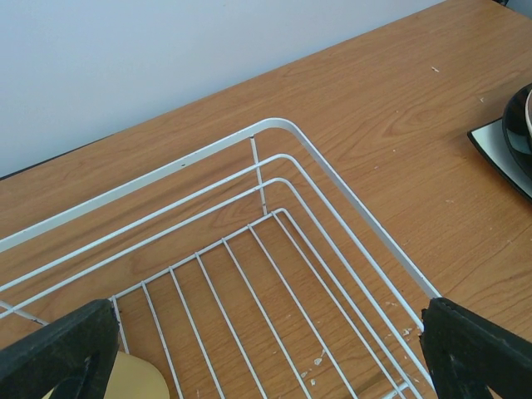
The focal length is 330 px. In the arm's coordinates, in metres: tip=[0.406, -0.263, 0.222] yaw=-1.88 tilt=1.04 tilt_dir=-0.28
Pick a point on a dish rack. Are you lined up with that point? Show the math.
Dish rack: at (283, 259)
Where the gripper would land, going straight down: (279, 386)
Offset right in the picture ≈ 0.006 m
Offset up in the picture ≈ 0.112 m
Picture right, in the arm's axes = (cos(yaw), sin(yaw)) = (cos(-1.88), sin(-1.88)) = (-0.304, -0.953)
Picture up, in the arm's axes = (-sin(yaw), cos(yaw)) = (0.953, -0.304)
Move = offset right × picture right + offset up × picture up = 0.006 × (-0.304, -0.953) + 0.112 × (0.953, -0.304) = (0.105, -0.040) m
New position = tip + move = (0.406, -0.263) + (0.105, -0.040) = (0.511, -0.303) m
Length of the move = √(0.105² + (-0.040)²) = 0.112 m
Lined up (within 0.02 m)? 0.112 ≥ 0.02, so no
